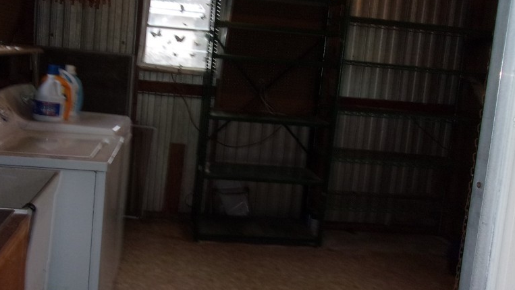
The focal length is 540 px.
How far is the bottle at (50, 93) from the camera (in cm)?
283.0
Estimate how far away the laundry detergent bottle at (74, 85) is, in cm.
301.3
